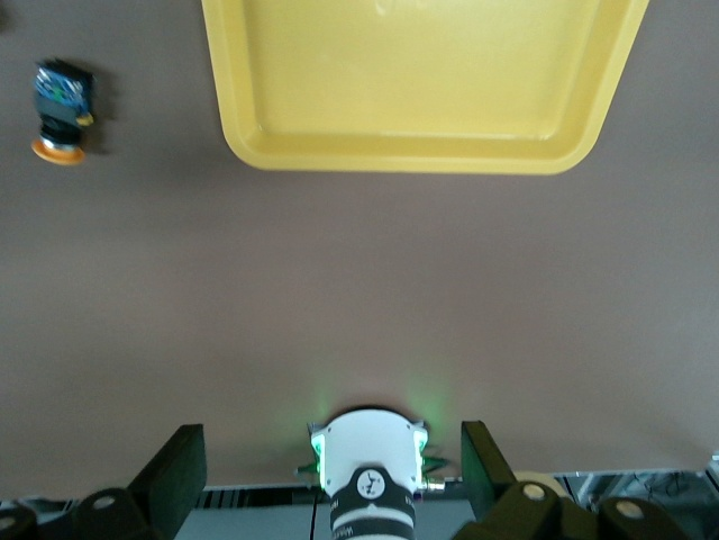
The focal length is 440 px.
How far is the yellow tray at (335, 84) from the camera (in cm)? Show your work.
Physical span ≈ 32.9 cm
Edges: (217, 86), (616, 86)
Apparent span = 616 − 217 = 399 px
Depth = focal length × physical span ÷ apparent span = 440 × 32.9 ÷ 399 = 36.3 cm
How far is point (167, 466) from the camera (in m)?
0.121
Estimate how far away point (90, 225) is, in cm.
45.9
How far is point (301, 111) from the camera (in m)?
0.391
